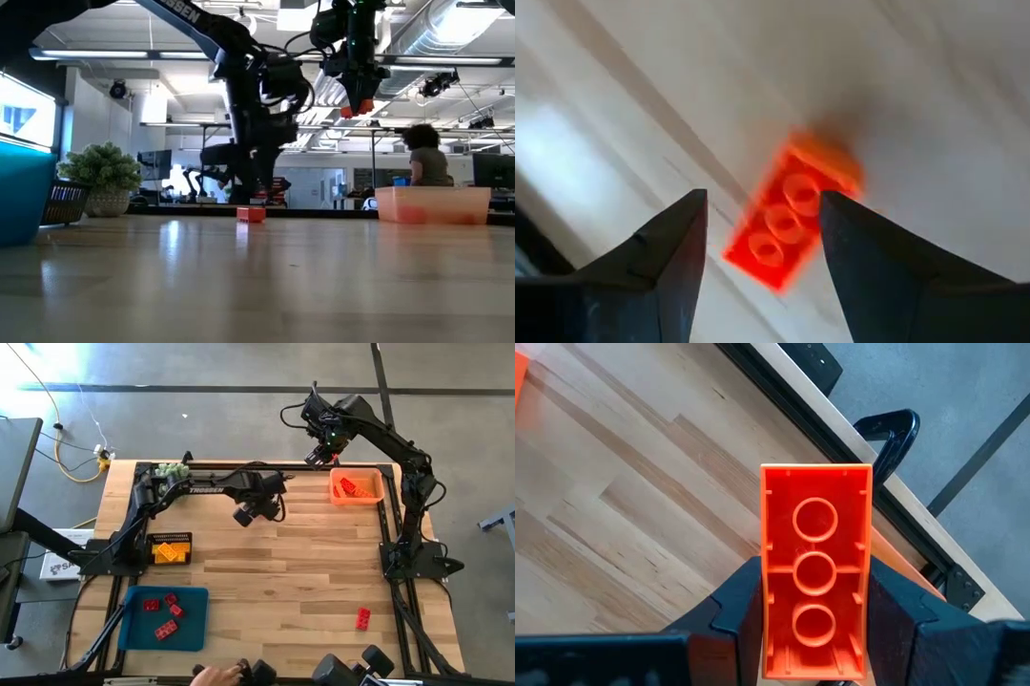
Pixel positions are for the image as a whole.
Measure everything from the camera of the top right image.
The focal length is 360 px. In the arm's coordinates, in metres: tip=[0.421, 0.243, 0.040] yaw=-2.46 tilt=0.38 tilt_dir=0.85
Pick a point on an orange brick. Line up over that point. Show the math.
Orange brick: pixel (792, 212)
Going straight down, the gripper lands at: (789, 172)
Gap right in the image ≈ 0.003 m
Gap up in the image ≈ -0.015 m
Image right, in the arm's axes = (cos(yaw), sin(yaw)) = (cos(-2.46), sin(-2.46)) = (-0.777, -0.630)
Image up, in the arm's axes = (-sin(yaw), cos(yaw)) = (0.630, -0.777)
Move = gap right × image right + gap up × image up = 0.003 × (-0.777, -0.630) + (-0.015) × (0.630, -0.777) = (-0.012, 0.010) m
Target = tip + move = (0.421, 0.243) + (-0.012, 0.010) = (0.409, 0.253) m
Length of the move = √((-0.012)² + 0.010²) = 0.016 m
Already lined up (within 0.02 m)? 0.016 < 0.02, so yes
